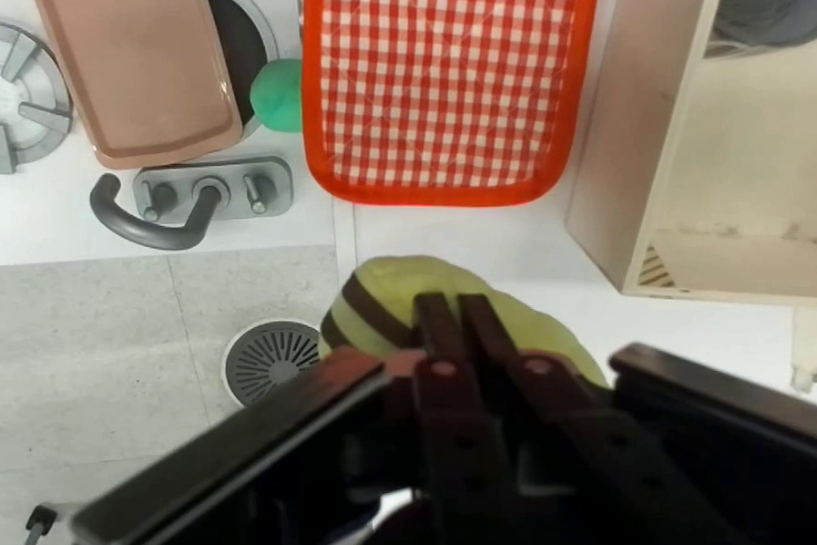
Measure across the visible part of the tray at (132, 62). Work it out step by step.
Real span ≈ 14.7 cm
Edges: (60, 65), (213, 21)
Span in pixels = √((213 − 60)² + (65 − 21)²) = 159 px
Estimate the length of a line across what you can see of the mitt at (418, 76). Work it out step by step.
Real span ≈ 10.7 cm
Edges: (302, 76), (584, 76)
Span in pixels = 584 − 302 = 282 px
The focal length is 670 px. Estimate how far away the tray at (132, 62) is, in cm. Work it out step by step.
Distance from the camera = focal length × real span ÷ span in pixels = 670 × 14.7 ÷ 159 = 61.9 cm
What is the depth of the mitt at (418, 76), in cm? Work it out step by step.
Distance from the camera = focal length × real span ÷ span in pixels = 670 × 10.7 ÷ 282 = 25.4 cm
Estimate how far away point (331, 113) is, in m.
0.261
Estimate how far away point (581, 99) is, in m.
0.263
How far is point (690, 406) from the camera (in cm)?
10.9
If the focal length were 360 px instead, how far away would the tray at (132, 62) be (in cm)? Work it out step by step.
Distance from the camera = focal length × real span ÷ span in pixels = 360 × 14.7 ÷ 159 = 33.3 cm
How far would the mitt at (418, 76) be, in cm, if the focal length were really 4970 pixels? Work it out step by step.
Distance from the camera = focal length × real span ÷ span in pixels = 4970 × 10.7 ÷ 282 = 188.6 cm
